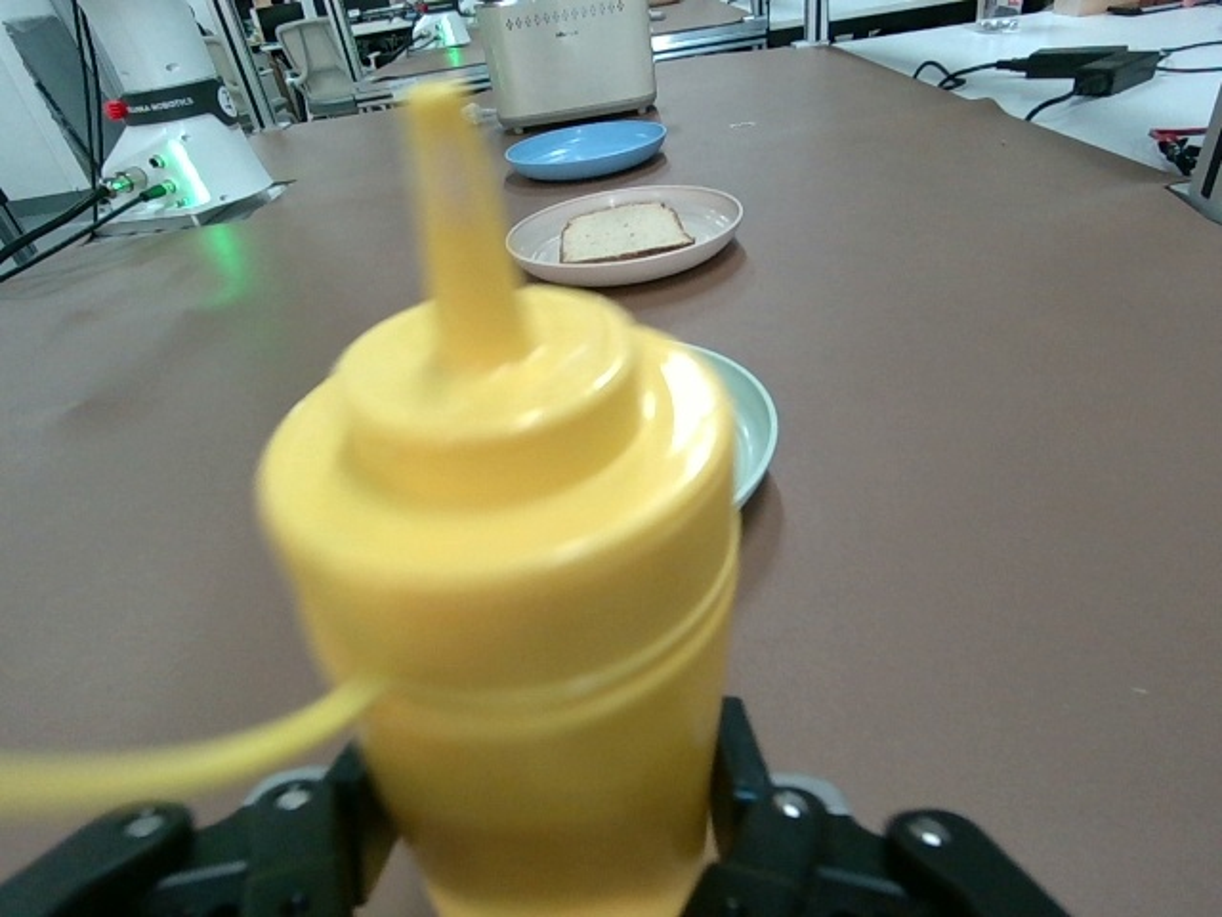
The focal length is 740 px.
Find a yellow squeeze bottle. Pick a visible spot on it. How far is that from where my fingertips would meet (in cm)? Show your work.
Where the fingertips would meet: pixel (567, 730), depth: about 16.4 cm
Yellow squeeze bottle: pixel (499, 507), depth: about 8.2 cm
Forward = object depth - fingertip depth = 8.2 - 16.4 = -8.2 cm
Right of the fingertips: about -0.2 cm
Down from the fingertips: about -5.5 cm
Straight-line distance = sqrt(forward^2 + right^2 + down^2) = sqrt((-8.2)^2 + (-0.2)^2 + (-5.5)^2) = 9.9 cm
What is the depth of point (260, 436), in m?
0.450
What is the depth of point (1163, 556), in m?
0.276
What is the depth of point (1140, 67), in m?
0.871
